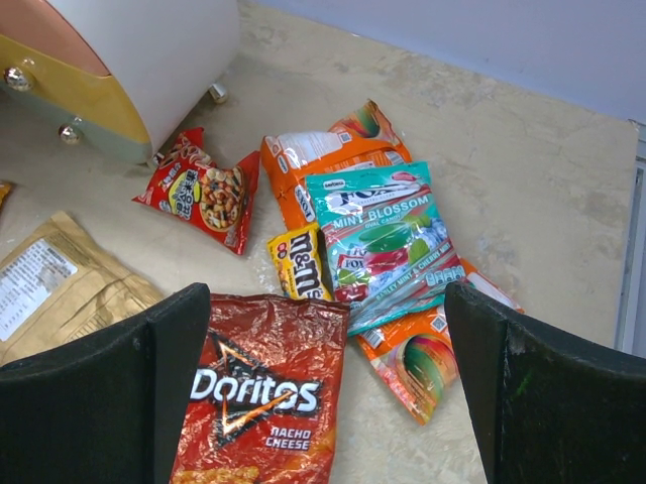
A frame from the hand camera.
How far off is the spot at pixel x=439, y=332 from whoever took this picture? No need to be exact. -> roughly 375 mm
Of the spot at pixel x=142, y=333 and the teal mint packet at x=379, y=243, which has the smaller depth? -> the spot at pixel x=142, y=333
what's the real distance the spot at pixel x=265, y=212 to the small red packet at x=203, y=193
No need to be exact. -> roughly 78 mm
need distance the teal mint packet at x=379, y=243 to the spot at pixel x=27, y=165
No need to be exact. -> roughly 434 mm
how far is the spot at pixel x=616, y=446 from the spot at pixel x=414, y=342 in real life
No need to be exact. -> roughly 318 mm
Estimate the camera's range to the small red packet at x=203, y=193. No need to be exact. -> roughly 406 mm
